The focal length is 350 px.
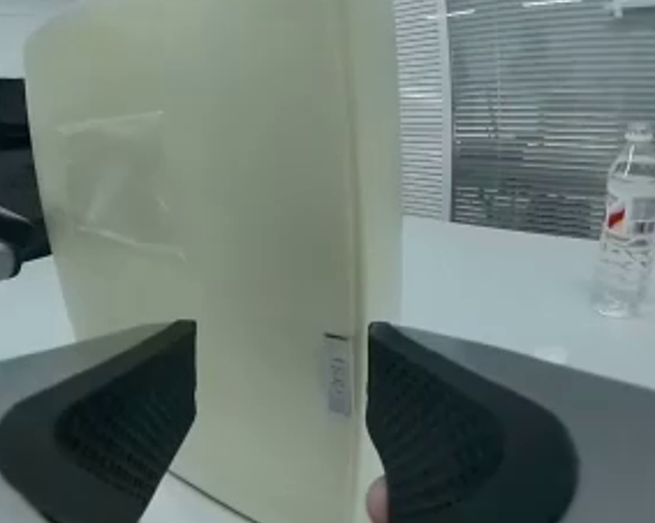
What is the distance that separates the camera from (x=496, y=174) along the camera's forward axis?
109.7 cm

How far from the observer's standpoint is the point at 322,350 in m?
0.132

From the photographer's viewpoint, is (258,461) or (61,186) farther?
(258,461)

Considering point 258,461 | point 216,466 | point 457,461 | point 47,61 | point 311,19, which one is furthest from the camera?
point 216,466

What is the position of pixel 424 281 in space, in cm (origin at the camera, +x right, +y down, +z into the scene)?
(14.2, 3.1, 52.3)

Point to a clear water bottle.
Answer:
(630, 216)

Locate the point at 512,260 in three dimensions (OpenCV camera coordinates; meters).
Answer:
(0.299, 0.008, 0.557)

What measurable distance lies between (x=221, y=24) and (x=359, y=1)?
0.149 feet

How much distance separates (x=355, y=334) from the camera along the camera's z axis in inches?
5.38

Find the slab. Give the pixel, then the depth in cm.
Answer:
(204, 251), 12.9 cm

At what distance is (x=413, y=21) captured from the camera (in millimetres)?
1012

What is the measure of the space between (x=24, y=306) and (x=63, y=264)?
34.3 centimetres

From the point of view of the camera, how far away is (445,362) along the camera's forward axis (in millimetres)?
78

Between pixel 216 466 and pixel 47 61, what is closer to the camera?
pixel 47 61

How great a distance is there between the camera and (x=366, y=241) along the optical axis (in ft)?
0.368

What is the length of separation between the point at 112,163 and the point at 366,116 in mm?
102

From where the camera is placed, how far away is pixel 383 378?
95 millimetres

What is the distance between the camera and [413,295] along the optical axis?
491 mm

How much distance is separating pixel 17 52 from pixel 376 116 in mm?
3923
